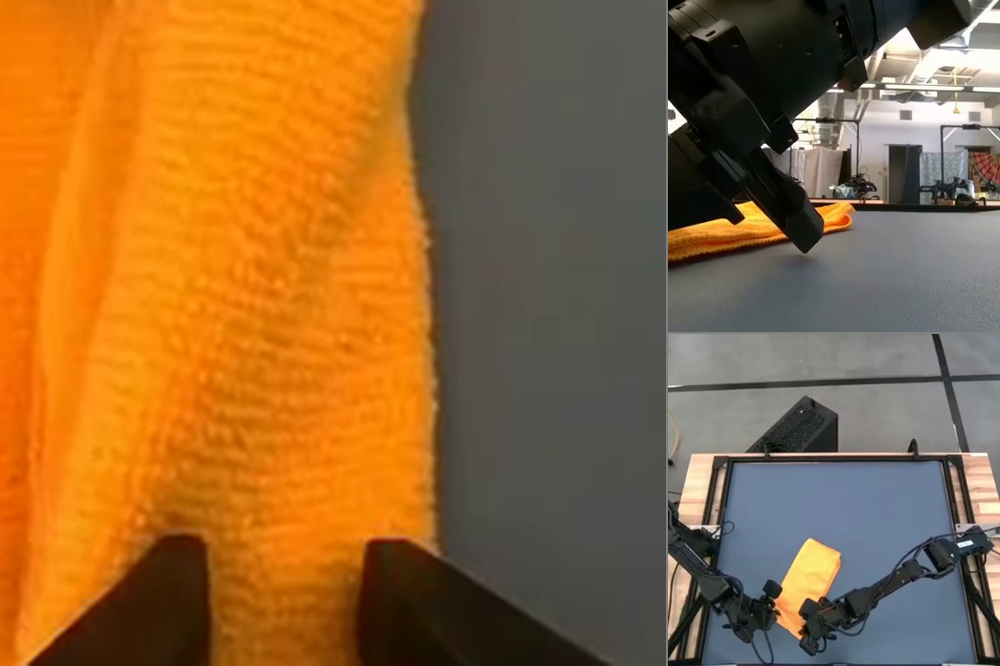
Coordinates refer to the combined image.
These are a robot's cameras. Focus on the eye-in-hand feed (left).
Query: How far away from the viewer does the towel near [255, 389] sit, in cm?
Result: ~11.6 cm
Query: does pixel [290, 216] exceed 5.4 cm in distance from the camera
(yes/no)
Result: Yes
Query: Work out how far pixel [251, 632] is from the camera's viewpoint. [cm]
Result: ~11.2 cm
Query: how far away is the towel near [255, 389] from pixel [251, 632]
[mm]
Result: ~24 mm
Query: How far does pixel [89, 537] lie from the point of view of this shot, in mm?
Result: ~109 mm
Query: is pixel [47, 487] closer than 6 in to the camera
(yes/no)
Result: Yes
